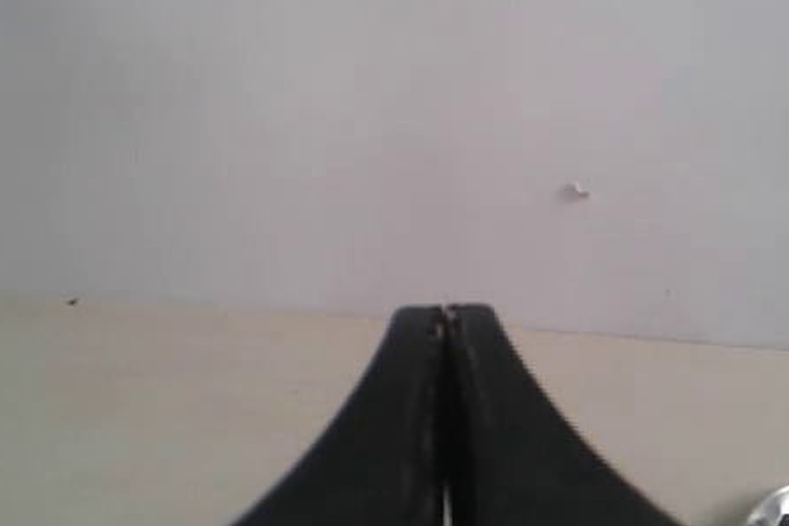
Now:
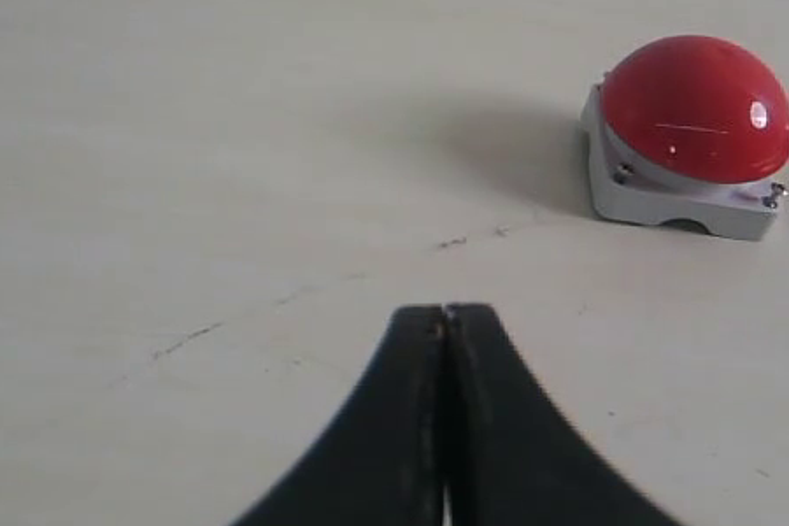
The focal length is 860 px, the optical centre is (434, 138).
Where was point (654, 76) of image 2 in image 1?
hidden
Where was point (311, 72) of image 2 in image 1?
[193, 508]
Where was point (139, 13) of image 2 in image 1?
[18, 455]
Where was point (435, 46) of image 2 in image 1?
hidden
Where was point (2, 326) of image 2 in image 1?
out of view
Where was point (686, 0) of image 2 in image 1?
[559, 373]
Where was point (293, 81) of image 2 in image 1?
[174, 522]
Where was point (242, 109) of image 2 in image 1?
out of view
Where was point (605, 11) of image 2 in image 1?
hidden
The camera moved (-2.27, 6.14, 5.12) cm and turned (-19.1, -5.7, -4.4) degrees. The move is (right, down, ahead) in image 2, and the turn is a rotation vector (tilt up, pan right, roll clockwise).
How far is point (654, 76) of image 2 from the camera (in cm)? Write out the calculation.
Match in image 1: hidden, so can't triangulate
Estimated depth ≈ 38.2 cm
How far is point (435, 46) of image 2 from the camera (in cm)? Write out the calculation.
Match in image 1: hidden, so can't triangulate
Estimated depth ≈ 52.0 cm
